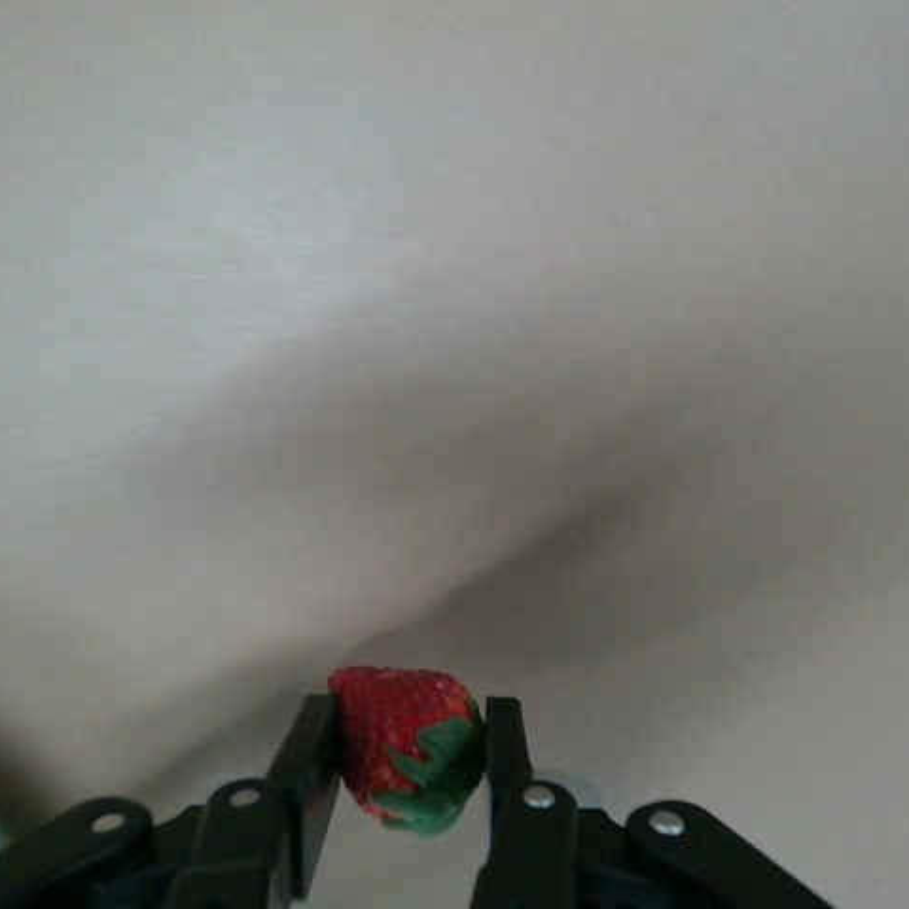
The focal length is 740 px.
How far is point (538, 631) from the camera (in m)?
0.186
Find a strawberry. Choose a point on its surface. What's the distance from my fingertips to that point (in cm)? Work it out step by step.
Where the fingertips would meet: at (408, 740), depth ≈ 16.4 cm
Strawberry: at (402, 745), depth ≈ 13.9 cm
Forward = object depth - fingertip depth = 13.9 - 16.4 = -2.5 cm
Right of the fingertips ≈ 0.0 cm
Down from the fingertips ≈ -0.9 cm
Total distance = √(forward² + right² + down²) = √((-2.5)² + 0.0² + (-0.9)²) = 2.7 cm
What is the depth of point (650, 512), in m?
0.184
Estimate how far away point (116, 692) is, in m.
0.177
